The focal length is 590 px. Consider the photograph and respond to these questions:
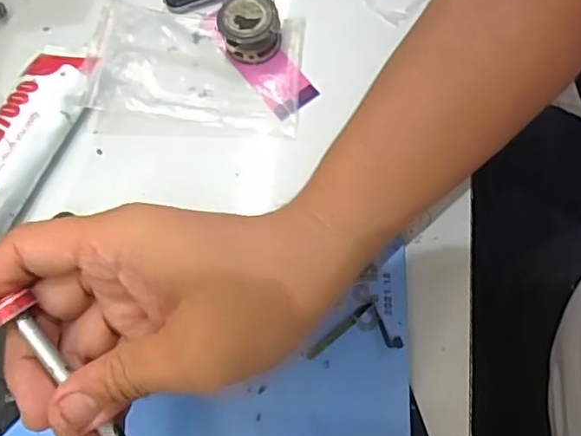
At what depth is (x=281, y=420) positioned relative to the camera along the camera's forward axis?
1.015 feet

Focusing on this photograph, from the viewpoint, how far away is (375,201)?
263mm

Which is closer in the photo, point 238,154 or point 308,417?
point 308,417

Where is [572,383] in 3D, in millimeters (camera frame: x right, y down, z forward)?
(184, 107, 370)

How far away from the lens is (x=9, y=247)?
24.2cm

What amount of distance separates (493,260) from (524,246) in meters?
0.029

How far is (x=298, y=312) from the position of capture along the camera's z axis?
23.8 cm

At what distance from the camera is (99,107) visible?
367mm

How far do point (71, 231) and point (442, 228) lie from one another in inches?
7.91

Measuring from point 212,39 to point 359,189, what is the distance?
19.5 cm

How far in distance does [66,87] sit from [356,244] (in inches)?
8.76

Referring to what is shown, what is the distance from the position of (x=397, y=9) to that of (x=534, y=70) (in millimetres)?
120

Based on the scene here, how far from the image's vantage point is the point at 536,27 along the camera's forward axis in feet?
0.975

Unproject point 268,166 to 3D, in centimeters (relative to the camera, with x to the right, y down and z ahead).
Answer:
(-1.2, -3.1, 36.8)

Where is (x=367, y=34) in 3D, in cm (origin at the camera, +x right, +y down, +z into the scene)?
(5.3, -12.2, 39.2)

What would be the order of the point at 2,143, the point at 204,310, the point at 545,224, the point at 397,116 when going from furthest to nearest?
the point at 545,224 → the point at 2,143 → the point at 397,116 → the point at 204,310

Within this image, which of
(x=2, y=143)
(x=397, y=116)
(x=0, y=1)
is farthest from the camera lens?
(x=0, y=1)

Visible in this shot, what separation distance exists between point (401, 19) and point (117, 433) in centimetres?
29.9

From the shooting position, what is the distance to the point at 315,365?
31.6 centimetres

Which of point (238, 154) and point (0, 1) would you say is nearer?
point (238, 154)

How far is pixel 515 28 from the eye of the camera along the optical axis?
0.962 ft

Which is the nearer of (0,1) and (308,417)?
(308,417)

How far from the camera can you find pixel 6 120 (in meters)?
0.364
